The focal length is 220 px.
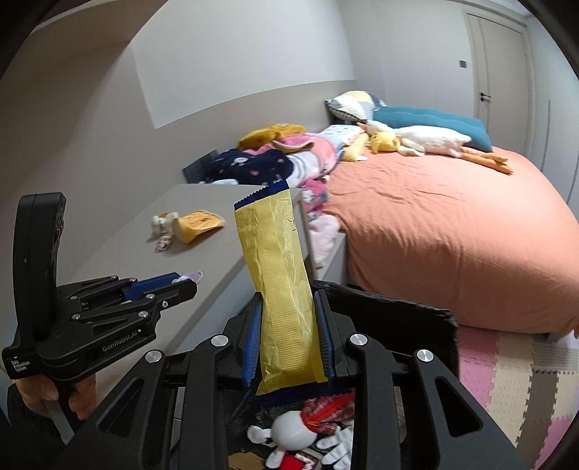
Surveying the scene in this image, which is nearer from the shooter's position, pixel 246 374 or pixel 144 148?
pixel 246 374

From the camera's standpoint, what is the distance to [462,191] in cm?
81.2

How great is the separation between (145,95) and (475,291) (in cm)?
135.6

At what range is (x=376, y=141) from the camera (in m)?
1.241

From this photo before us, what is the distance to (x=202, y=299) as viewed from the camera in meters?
0.284

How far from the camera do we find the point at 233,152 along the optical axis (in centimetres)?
75.0

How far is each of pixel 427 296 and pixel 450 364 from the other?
647 millimetres

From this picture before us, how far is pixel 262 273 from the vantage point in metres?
0.125

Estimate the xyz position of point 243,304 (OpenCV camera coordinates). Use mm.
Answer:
(-78, 103, 356)

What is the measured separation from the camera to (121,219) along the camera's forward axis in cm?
54.3

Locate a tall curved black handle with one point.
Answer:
(39, 253)

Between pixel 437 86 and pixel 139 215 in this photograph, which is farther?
pixel 437 86

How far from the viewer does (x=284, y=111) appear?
3.673 feet

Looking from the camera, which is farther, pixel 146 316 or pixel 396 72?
pixel 396 72

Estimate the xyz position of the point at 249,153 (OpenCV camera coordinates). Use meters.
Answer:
(-0.155, -0.343, 0.789)

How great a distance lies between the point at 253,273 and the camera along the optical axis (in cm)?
12.8

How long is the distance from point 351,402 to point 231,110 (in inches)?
41.52

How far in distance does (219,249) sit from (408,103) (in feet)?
9.220
